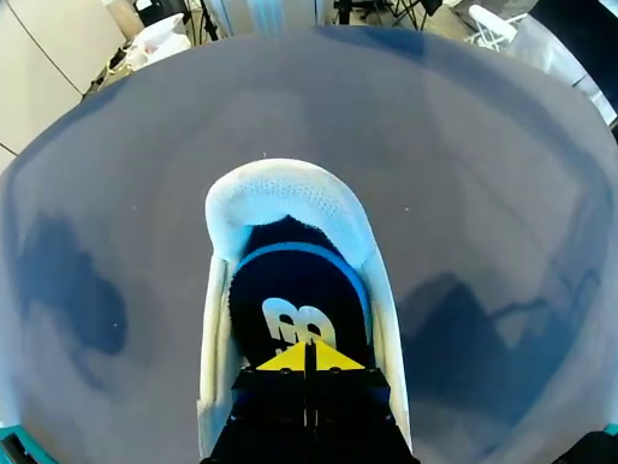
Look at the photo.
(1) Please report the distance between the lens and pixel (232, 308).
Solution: About 94 mm.
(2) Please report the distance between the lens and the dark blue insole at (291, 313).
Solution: About 95 mm.
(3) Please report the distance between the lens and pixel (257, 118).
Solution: About 214 mm.
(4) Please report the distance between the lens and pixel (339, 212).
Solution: About 69 mm.
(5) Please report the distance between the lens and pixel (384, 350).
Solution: About 80 mm.
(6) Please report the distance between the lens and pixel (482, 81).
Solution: About 225 mm.
